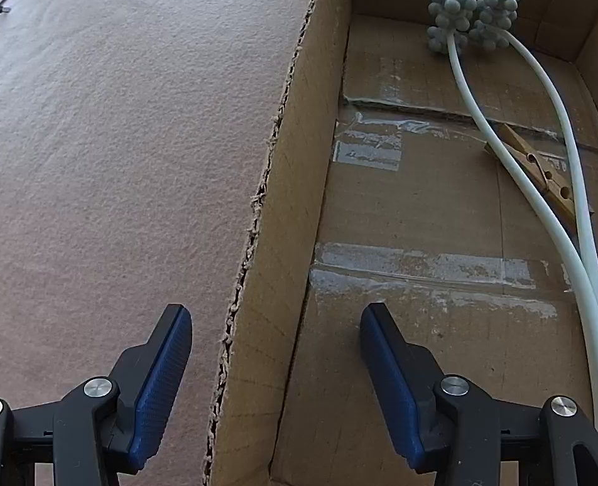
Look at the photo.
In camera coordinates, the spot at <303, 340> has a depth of 13.1 cm.
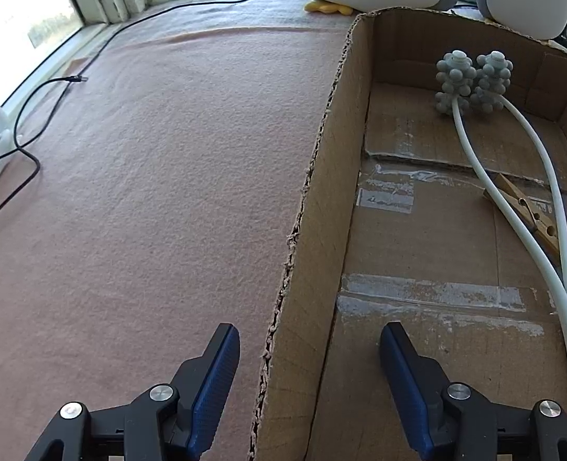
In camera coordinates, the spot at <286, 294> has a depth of 8.1 cm.
